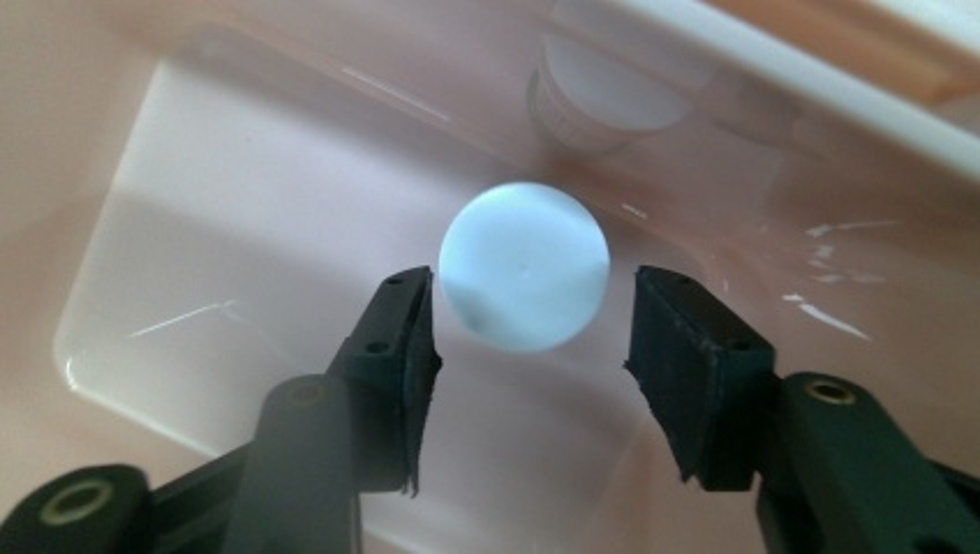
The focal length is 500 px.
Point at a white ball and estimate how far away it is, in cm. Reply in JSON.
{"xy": [525, 250], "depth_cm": 11.7}
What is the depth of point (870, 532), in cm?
4.6
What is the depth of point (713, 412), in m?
0.073
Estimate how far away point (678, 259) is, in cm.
17.2
